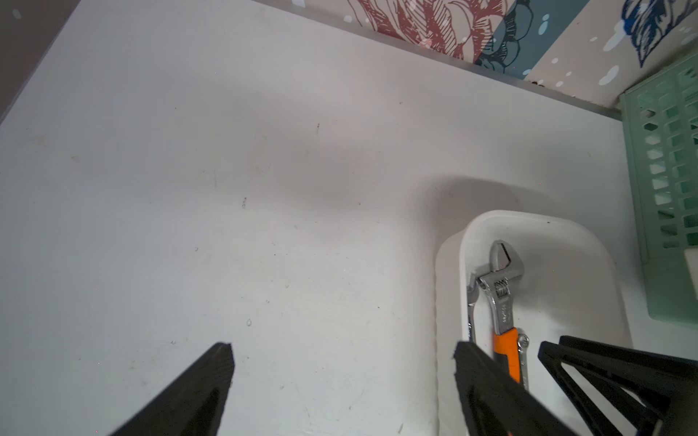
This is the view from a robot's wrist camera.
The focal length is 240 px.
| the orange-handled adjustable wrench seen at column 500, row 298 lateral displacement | right by 17 cm |
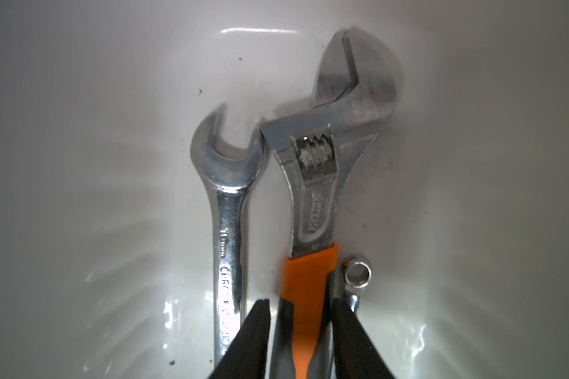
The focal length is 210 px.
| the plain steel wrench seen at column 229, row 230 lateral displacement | left by 3 cm |
